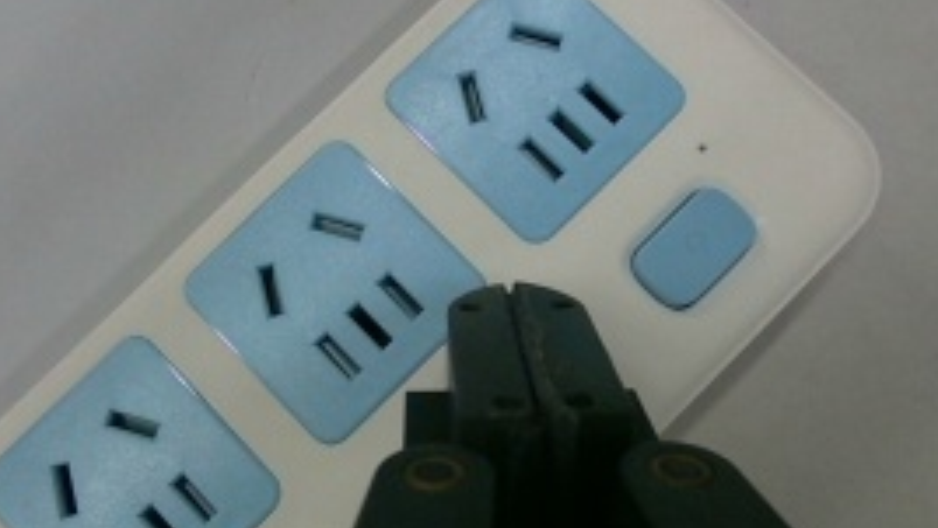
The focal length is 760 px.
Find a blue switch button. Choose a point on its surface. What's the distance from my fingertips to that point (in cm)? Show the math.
Where the fingertips would meet: pixel (512, 348), depth ≈ 11.4 cm
Blue switch button: pixel (694, 250), depth ≈ 11.1 cm
Forward = object depth - fingertip depth = 11.1 - 11.4 = -0.3 cm
Right of the fingertips ≈ 2.7 cm
Down from the fingertips ≈ -1.4 cm
Distance = √(forward² + right² + down²) = √((-0.3)² + 2.7² + (-1.4)²) = 3.1 cm
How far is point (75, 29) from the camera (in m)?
0.155
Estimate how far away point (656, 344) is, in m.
0.111
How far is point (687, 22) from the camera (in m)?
0.117
